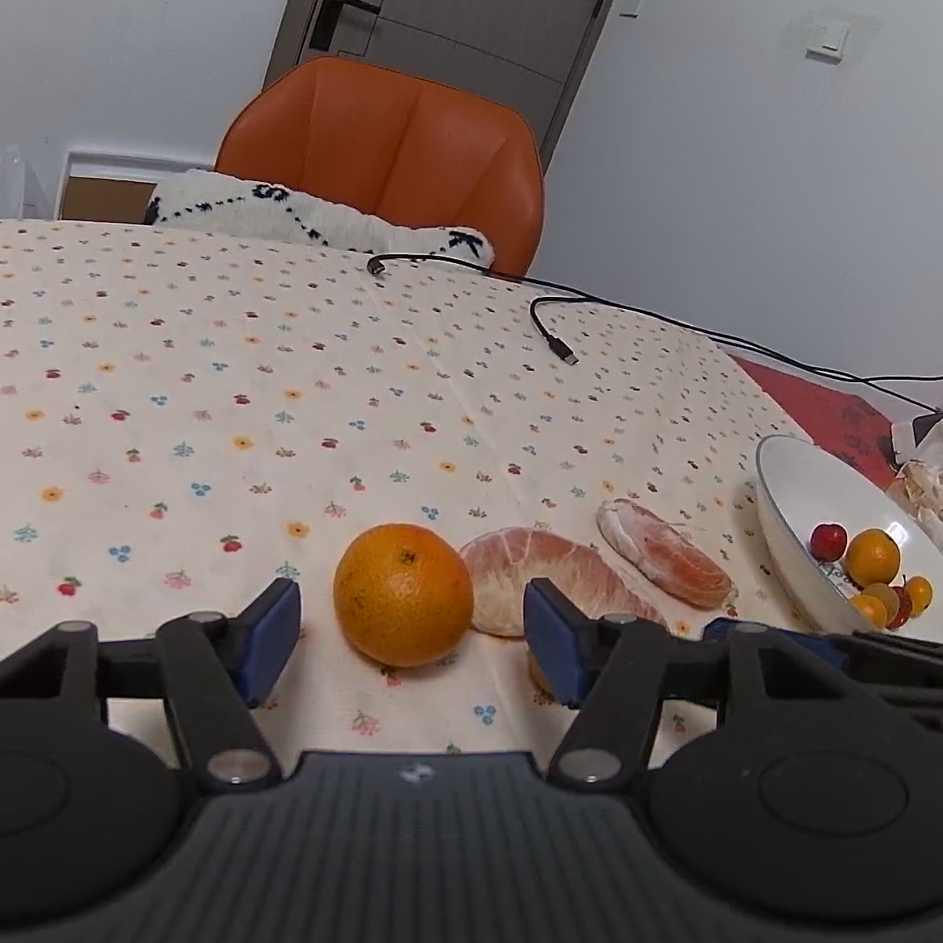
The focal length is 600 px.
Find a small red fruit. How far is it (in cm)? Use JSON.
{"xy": [829, 541], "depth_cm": 28.5}
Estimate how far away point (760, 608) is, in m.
0.250
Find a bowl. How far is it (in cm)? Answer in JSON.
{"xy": [807, 487], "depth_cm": 33.5}
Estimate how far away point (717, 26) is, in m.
1.027
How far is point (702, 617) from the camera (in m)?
0.234
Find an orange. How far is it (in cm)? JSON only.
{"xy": [401, 588], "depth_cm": 16.0}
